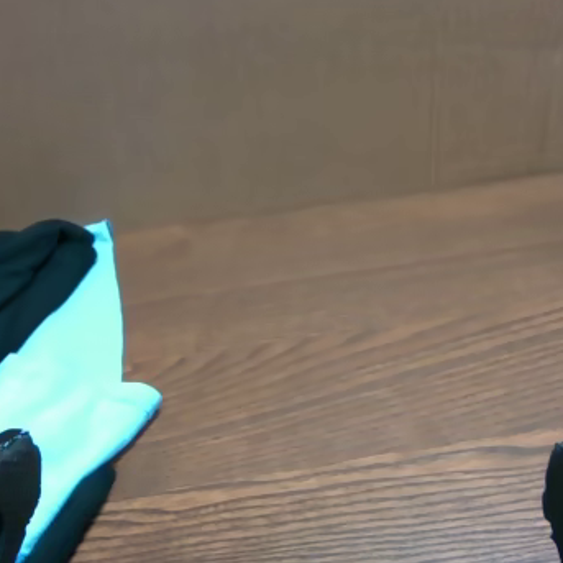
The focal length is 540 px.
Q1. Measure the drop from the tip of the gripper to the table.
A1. Around 17.1 cm.

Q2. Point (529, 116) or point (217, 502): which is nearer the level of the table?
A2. Point (217, 502).

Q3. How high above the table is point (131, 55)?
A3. Around 18.6 cm.

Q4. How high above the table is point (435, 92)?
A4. Around 11.3 cm.

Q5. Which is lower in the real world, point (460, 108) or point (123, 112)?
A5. Point (460, 108).

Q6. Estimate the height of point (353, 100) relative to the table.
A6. Around 11.5 cm.

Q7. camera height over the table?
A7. Around 24.7 cm.

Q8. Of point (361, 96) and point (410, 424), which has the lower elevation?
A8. Point (410, 424).

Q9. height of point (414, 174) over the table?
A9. Around 2.1 cm.

